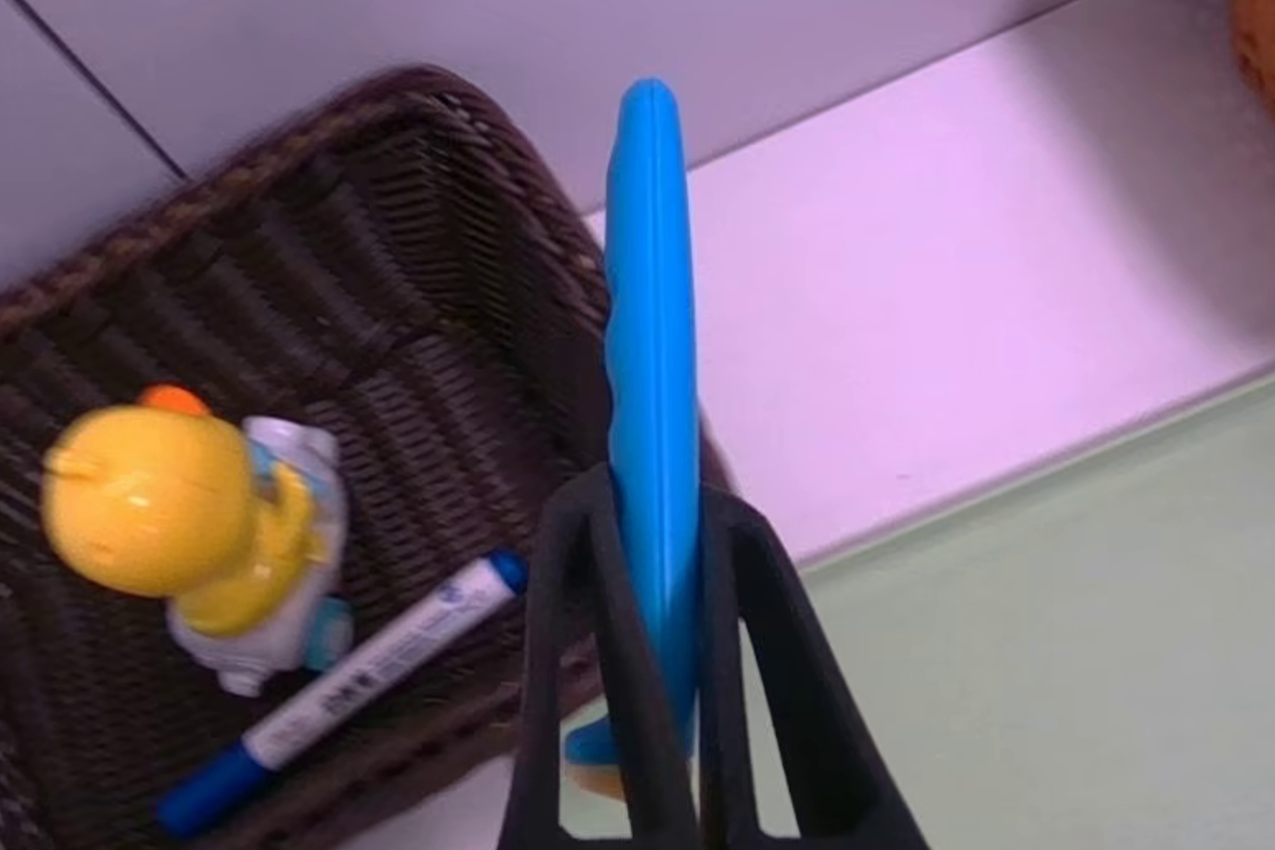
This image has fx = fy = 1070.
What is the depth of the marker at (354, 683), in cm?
36.3
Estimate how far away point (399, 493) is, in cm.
39.3
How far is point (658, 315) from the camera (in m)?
0.11
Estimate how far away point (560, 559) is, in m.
0.10
